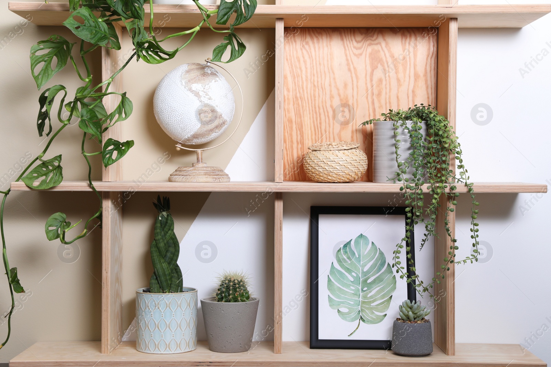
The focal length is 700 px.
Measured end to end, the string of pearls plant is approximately 0.4 m.
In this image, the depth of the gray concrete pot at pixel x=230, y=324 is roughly 1.5 m.
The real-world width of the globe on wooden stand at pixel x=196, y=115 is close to 0.2 m.
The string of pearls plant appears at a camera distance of 1.5 m.
